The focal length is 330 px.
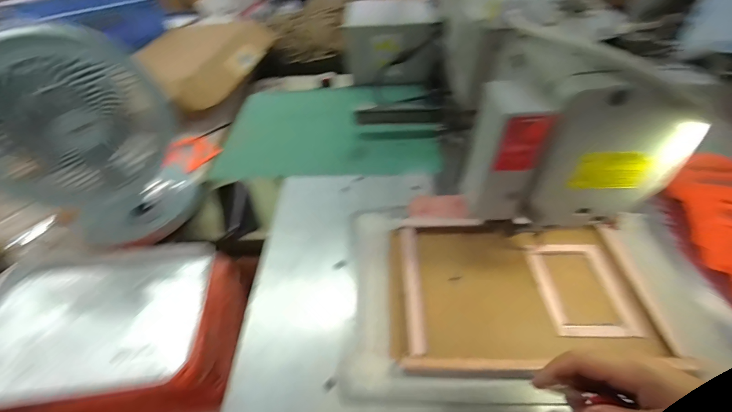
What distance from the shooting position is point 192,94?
0.692 metres

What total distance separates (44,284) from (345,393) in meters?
0.429

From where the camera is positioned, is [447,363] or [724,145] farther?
[724,145]

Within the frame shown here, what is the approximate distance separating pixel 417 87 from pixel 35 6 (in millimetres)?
1255

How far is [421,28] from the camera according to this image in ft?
2.050

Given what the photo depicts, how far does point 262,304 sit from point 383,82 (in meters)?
0.533

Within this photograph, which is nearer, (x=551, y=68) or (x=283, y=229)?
(x=551, y=68)

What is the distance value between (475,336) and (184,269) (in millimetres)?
428

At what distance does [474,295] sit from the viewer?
1.340 ft

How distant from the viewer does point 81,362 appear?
388mm

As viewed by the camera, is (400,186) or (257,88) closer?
(400,186)

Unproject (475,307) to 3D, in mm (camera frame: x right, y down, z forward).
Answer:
(132, 122, 398)

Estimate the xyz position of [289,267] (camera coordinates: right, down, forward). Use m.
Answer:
(-0.103, 0.083, 0.445)

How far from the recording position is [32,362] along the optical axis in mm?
373

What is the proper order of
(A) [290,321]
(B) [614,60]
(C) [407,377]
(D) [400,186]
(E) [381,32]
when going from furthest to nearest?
(E) [381,32], (D) [400,186], (A) [290,321], (C) [407,377], (B) [614,60]

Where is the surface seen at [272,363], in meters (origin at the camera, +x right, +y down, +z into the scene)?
(-0.104, 0.176, 0.369)

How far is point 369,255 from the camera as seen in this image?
0.467 metres

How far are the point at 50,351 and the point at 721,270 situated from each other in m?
0.812

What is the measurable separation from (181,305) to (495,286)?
423 mm

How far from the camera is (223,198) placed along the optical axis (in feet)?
2.242

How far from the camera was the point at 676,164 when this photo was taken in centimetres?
27.1

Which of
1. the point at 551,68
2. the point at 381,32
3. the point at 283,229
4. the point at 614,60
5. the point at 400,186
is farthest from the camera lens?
the point at 381,32

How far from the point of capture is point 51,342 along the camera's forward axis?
0.396 metres
